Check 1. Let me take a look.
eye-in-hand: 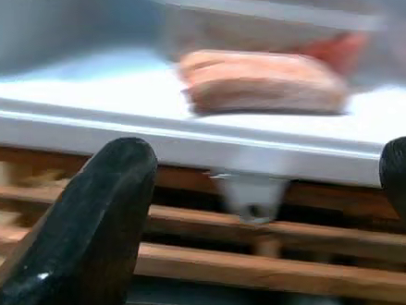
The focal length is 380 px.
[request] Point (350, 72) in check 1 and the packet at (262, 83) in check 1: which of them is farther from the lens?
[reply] point (350, 72) in check 1
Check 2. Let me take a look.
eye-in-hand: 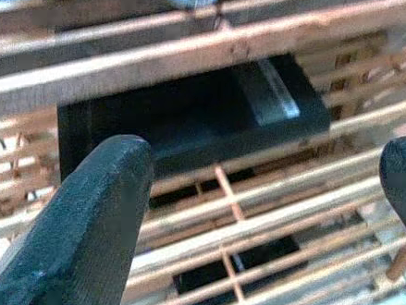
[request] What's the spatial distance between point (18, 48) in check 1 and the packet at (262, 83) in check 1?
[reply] roughly 0.180 m
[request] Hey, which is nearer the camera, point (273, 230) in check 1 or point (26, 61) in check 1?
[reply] point (273, 230) in check 1
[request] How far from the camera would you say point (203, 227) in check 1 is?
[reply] roughly 0.229 m
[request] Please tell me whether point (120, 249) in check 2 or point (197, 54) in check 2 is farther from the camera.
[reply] point (197, 54) in check 2
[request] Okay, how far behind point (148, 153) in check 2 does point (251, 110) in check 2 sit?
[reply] roughly 0.244 m
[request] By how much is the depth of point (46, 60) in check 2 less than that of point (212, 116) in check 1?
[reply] 0.066 m
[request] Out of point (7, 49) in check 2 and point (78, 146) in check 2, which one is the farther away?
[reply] point (78, 146) in check 2
